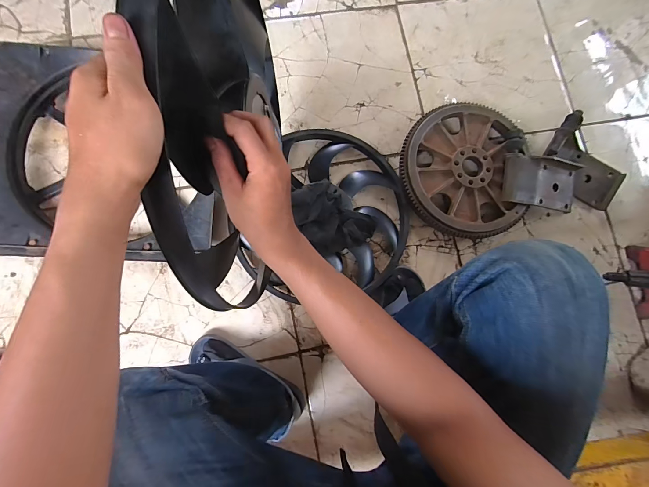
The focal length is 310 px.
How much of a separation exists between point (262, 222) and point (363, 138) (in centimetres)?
53.3

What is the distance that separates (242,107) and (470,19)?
0.77 m

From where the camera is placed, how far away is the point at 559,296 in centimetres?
25.2

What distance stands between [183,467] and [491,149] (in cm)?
79.9

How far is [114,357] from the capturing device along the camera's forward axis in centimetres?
20.5

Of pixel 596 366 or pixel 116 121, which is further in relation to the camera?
pixel 596 366

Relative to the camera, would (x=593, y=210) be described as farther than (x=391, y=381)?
Yes

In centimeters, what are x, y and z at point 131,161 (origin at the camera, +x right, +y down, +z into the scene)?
(-12.3, -5.3, 19.6)

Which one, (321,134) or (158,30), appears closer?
(158,30)

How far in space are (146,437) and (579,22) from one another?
4.051 feet

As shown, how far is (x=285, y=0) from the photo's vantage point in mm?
781

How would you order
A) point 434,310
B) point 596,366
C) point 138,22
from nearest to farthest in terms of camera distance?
point 138,22 < point 596,366 < point 434,310

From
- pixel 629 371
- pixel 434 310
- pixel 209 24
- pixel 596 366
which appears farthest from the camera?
pixel 629 371

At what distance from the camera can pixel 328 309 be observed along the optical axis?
295mm

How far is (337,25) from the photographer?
0.78 m

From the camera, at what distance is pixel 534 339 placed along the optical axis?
0.856 feet

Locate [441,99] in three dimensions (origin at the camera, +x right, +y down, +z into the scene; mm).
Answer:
(289, -356, 761)

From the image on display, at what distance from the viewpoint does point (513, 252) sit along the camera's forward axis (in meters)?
0.29

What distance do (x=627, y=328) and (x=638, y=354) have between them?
0.06 metres

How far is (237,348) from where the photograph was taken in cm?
64.5

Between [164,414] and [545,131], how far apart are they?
929 mm

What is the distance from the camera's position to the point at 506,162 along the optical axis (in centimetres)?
69.6

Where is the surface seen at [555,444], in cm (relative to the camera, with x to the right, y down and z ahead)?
(20.2, 17.6, 26.9)
